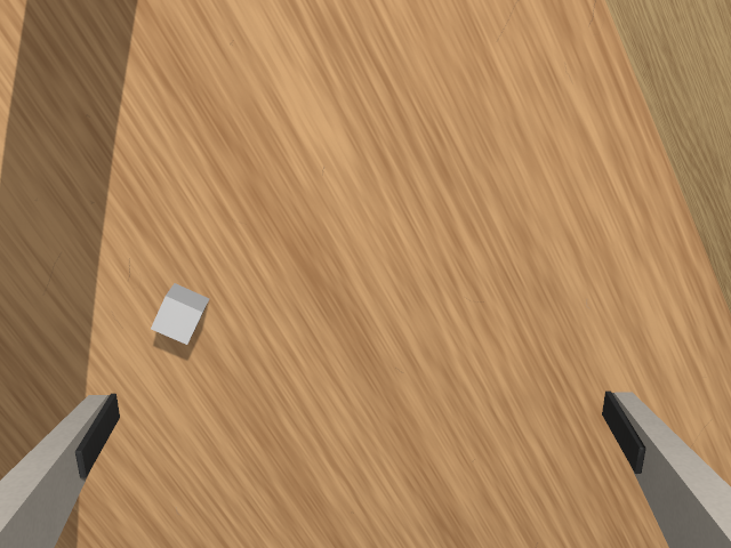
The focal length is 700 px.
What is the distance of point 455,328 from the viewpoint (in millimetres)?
476

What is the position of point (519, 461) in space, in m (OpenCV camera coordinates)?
(0.113, 0.138, 0.511)

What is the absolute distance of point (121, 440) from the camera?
0.493 metres

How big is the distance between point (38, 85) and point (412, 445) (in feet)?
1.118

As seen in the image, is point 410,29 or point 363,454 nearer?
point 410,29

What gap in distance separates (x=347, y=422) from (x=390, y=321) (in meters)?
0.083

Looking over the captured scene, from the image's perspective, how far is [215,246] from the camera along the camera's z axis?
452mm

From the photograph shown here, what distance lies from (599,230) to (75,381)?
36.7 cm

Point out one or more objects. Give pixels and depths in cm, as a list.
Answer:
- block (179, 313): 43.9 cm

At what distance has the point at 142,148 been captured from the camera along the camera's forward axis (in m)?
0.431

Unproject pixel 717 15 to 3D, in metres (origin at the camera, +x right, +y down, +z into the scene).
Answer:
(0.556, -0.408, 1.091)

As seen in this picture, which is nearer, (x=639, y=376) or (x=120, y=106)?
(x=120, y=106)

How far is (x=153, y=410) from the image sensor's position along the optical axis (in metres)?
0.487

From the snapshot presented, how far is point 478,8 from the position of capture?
41.2cm

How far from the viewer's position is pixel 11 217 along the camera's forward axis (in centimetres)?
44.1

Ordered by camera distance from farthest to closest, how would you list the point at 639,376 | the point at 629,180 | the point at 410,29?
1. the point at 639,376
2. the point at 629,180
3. the point at 410,29

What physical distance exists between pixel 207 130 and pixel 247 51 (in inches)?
2.10

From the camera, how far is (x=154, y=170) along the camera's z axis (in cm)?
43.5
